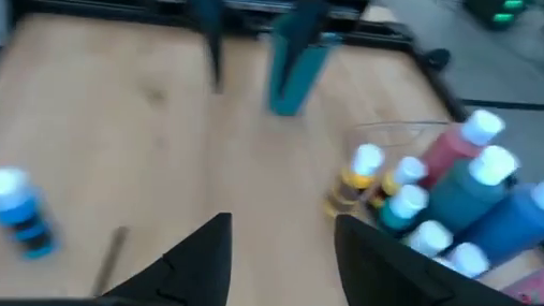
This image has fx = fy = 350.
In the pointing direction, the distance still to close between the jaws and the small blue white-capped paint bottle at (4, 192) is 142 millimeters.
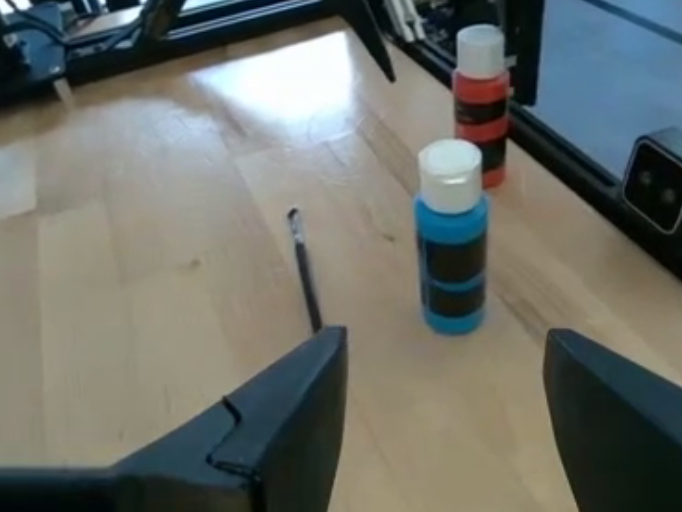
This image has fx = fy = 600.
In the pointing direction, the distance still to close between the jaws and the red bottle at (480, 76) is 264 millimeters.
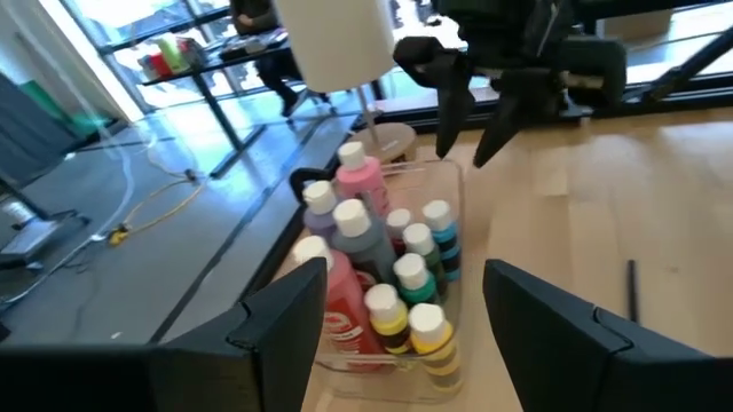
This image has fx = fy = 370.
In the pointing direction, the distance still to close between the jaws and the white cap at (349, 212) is 206 millimeters.
